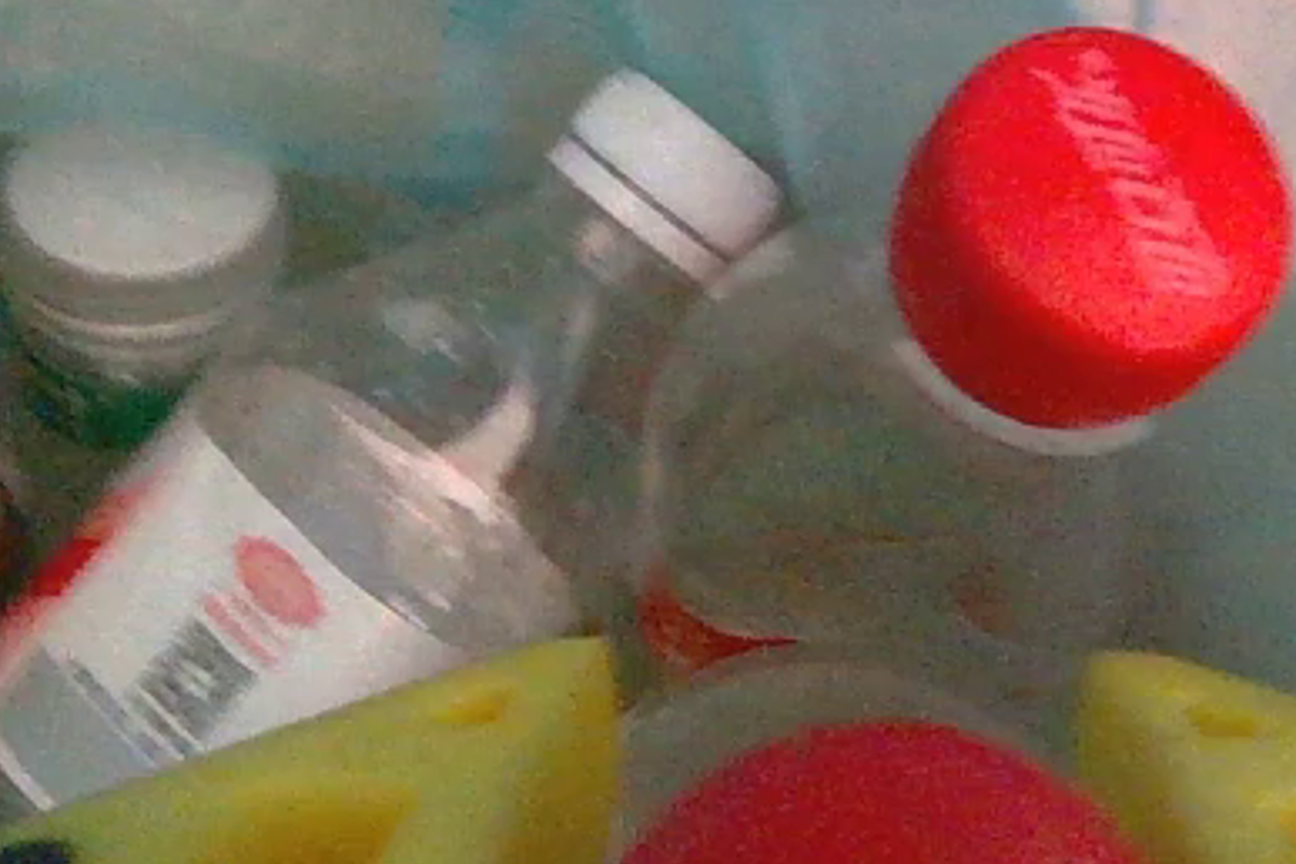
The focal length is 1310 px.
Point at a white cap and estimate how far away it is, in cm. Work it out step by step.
Location: (135, 226)
Edges: (134, 330), (147, 129)
Apparent size = √((147 − 134)² + (330 − 129)²) = 201 px
True size ≈ 3.1 cm
Distance = focal length × true size / apparent size = 1310 × 3.1 / 201 = 20.2 cm
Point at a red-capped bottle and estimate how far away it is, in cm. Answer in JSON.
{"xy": [1049, 272], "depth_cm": 9.7}
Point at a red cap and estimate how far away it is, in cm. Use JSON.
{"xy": [1096, 209], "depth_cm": 9.8}
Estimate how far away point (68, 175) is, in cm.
19.5
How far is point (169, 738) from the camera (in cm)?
16.2
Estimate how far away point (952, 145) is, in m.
0.101
